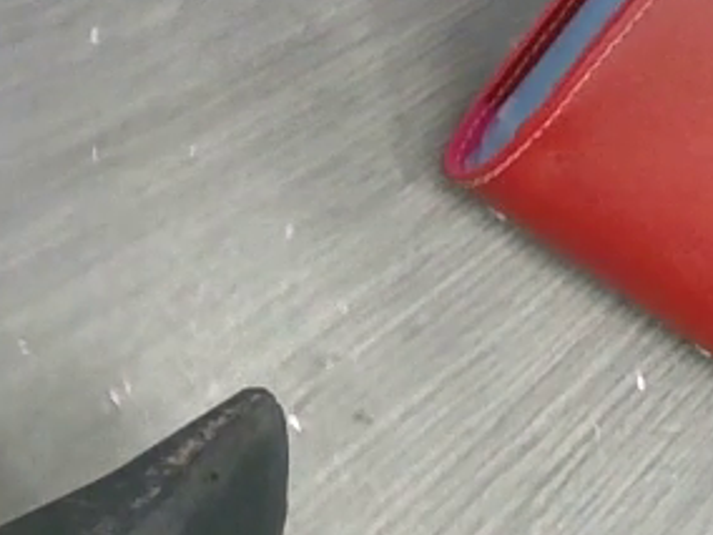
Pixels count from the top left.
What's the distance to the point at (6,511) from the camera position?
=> Approx. 18cm
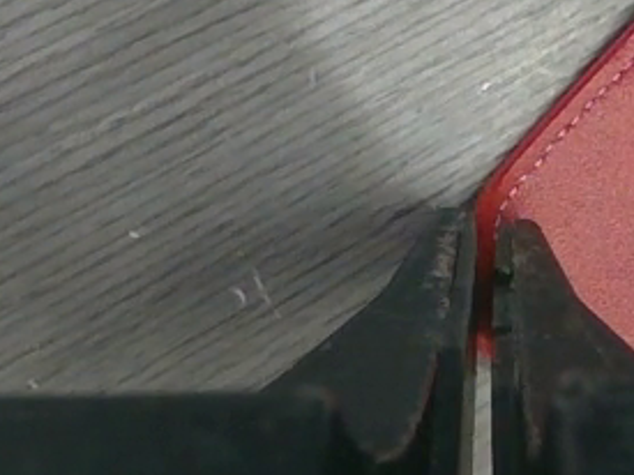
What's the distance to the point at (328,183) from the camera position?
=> Approx. 15cm
